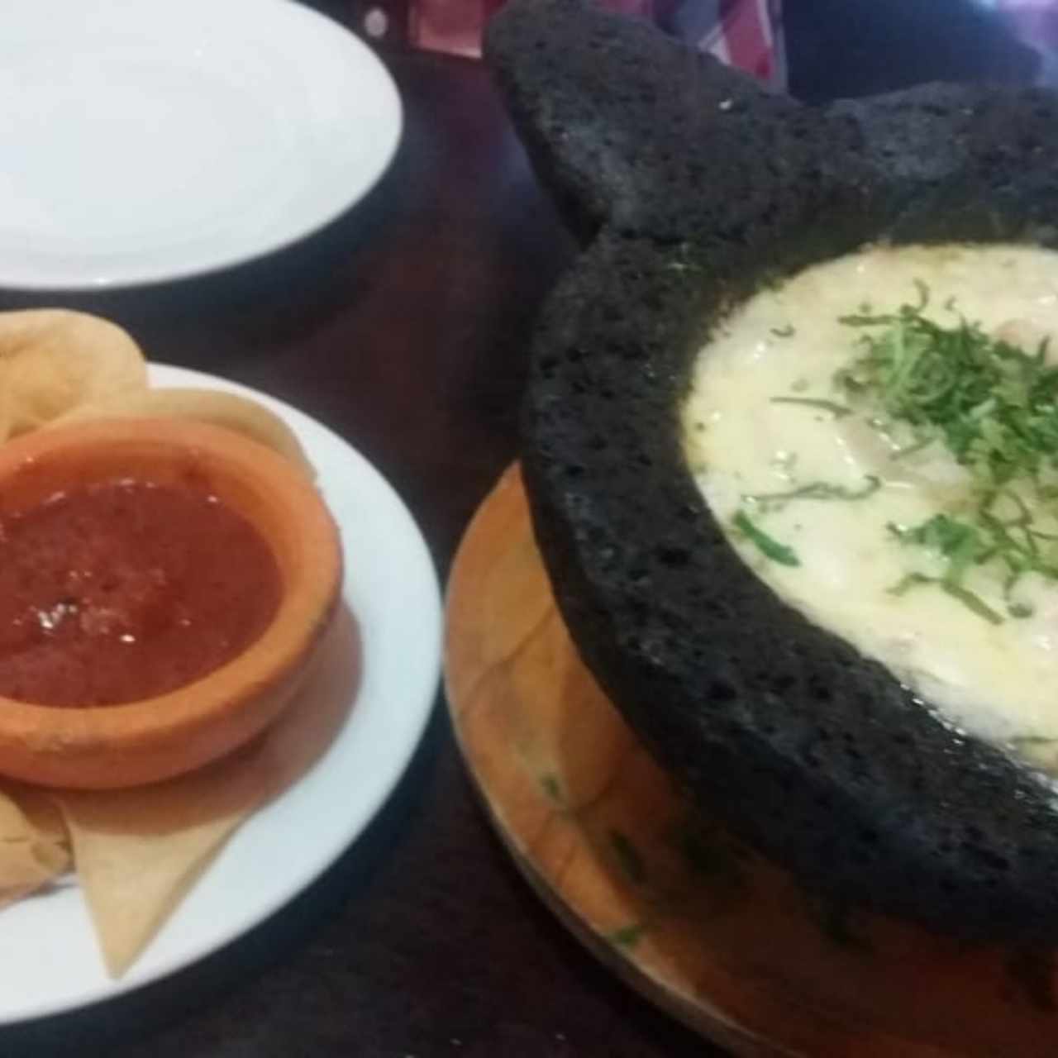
Input: The length of the green herb garnish near x=816, y=404 is what in centimeters?
Output: 2.0 centimeters
Input: From where this photo was taken, how far away is the green herb garnish near x=816, y=404 in centimeters?
Output: 63.6 centimeters
Input: how wide would u say the green herb garnish near x=816, y=404 is
Give it in centimeters.
Output: 0.3 centimeters
